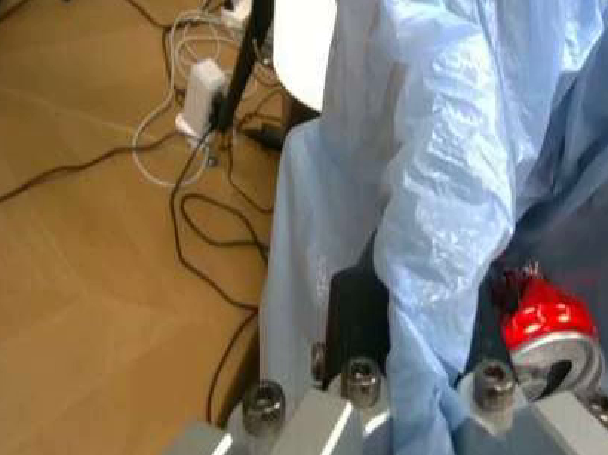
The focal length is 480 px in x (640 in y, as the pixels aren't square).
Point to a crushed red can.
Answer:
(540, 325)

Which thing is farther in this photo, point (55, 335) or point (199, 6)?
point (199, 6)

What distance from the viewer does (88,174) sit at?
117.3 centimetres

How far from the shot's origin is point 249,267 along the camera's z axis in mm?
1191

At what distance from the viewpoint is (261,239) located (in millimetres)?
1242

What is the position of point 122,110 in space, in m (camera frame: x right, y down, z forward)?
(-0.460, -0.223, 1.304)

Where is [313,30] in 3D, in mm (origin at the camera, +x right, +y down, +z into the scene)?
(7, -95, 318)

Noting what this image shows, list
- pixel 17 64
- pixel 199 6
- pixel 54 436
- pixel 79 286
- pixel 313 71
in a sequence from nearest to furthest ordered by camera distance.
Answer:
pixel 313 71 → pixel 54 436 → pixel 79 286 → pixel 17 64 → pixel 199 6

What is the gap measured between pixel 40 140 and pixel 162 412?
0.57 metres

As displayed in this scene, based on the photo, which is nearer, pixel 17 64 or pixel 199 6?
pixel 17 64

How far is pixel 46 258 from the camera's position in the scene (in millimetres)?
1037

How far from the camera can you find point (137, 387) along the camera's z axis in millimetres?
960

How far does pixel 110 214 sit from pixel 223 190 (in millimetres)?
273

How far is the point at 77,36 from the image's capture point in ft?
4.54

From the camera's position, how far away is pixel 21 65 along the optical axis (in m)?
1.27

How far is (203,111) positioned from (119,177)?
0.24m

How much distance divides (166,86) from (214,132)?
0.20m

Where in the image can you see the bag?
(429, 286)

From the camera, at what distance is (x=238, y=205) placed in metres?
1.27
